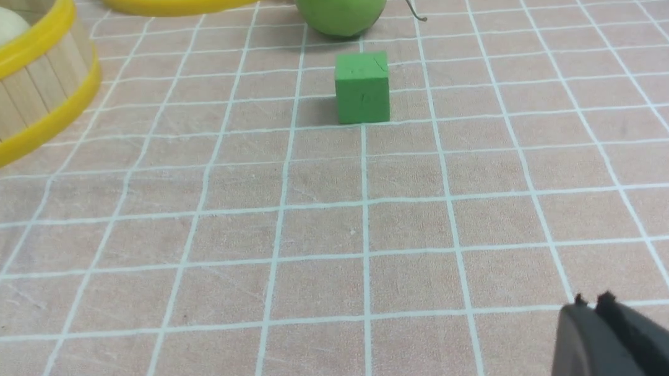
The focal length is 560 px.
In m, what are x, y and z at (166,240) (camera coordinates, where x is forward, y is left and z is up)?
(0.319, 0.093, -0.029)

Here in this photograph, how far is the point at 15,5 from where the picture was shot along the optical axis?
19.61 inches

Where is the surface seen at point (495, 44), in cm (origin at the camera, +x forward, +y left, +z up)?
(44.2, -12.7, 11.3)

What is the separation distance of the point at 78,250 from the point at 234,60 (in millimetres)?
208

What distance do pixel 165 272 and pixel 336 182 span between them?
0.109 m

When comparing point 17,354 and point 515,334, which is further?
point 17,354

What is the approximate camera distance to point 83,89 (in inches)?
16.88

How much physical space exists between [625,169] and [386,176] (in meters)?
0.140

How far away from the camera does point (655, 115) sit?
0.355 metres

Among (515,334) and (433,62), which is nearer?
(515,334)

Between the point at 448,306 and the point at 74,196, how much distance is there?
0.237 m

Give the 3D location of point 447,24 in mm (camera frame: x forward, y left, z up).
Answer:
(475, -96, 138)

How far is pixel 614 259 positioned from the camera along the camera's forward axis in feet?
0.899

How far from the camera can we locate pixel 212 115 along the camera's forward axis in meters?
0.408

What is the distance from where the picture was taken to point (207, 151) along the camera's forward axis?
37.7cm

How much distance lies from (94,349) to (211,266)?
0.066m

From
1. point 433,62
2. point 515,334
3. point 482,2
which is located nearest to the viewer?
point 515,334

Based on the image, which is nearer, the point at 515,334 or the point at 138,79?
the point at 515,334

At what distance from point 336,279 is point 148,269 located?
101 millimetres

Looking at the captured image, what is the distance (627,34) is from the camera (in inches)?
17.13

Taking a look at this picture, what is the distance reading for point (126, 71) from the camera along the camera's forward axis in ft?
1.535

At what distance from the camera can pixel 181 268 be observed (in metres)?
0.302

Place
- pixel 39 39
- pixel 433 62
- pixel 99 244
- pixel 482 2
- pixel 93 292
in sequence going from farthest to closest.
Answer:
pixel 482 2 > pixel 433 62 > pixel 39 39 > pixel 99 244 > pixel 93 292
